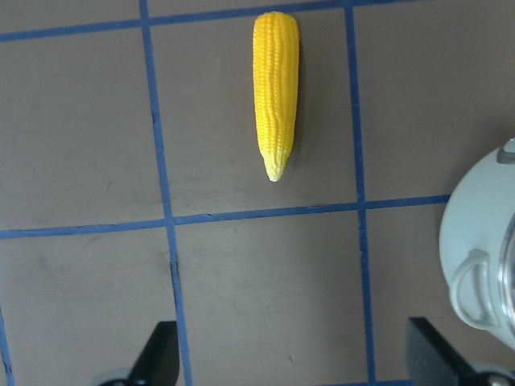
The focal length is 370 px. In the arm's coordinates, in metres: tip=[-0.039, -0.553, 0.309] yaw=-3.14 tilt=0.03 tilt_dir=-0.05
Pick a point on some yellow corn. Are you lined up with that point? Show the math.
Yellow corn: pixel (276, 30)
Where the gripper would land: (277, 215)
Error right in the picture ≈ -0.001 m
Error up in the picture ≈ 0.206 m
Picture right, in the arm's axes = (cos(yaw), sin(yaw)) = (cos(-3.14), sin(-3.14)) = (-1.000, -0.002)
Picture up, in the arm's axes = (-sin(yaw), cos(yaw)) = (0.002, -1.000)
Move = error right × picture right + error up × picture up = -0.001 × (-1.000, -0.002) + 0.206 × (0.002, -1.000) = (0.001, -0.206) m
Target = tip + move = (-0.039, -0.553) + (0.001, -0.206) = (-0.038, -0.759) m
Distance to move = √(0.001² + (-0.206)²) = 0.206 m
Lined up (within 0.02 m)? 0.206 ≥ 0.02, so no
